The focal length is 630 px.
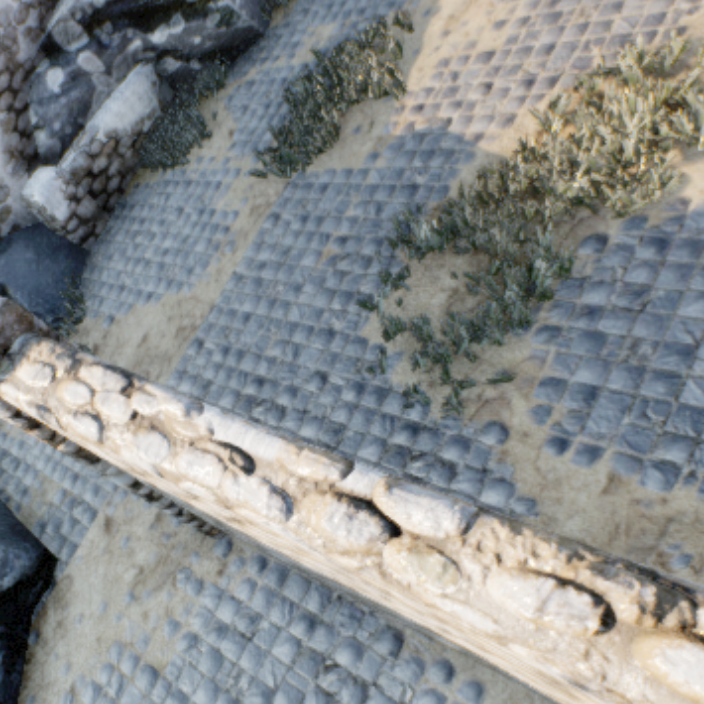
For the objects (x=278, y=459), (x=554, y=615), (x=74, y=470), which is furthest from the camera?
(x=74, y=470)

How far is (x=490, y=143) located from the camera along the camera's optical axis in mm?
7736

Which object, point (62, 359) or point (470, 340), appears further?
point (470, 340)

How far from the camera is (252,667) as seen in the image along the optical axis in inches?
208

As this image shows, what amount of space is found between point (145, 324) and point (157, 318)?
0.21m

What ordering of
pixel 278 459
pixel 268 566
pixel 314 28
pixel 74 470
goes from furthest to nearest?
pixel 314 28 → pixel 74 470 → pixel 268 566 → pixel 278 459

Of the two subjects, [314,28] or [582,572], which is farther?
[314,28]

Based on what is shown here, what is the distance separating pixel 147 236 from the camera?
985 centimetres

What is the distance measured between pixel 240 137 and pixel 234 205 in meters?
1.46

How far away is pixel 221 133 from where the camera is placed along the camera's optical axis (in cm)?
1046

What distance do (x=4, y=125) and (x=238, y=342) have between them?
577 cm

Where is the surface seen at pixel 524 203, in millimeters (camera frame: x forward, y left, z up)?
(6753, -1566, 1345)

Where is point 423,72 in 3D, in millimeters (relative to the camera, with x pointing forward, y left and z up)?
(8975, -787, 3438)

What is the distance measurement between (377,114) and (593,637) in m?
8.00

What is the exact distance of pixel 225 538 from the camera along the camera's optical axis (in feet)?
20.3

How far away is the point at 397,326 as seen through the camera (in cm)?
666

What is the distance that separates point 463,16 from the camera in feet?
30.3

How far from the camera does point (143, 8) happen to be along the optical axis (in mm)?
10653

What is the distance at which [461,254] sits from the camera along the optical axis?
23.0ft

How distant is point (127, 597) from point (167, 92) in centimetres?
875

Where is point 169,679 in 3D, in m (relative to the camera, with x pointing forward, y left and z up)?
(5.52, 1.74, -3.15)

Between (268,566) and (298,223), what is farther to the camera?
(298,223)

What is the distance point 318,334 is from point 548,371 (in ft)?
8.15
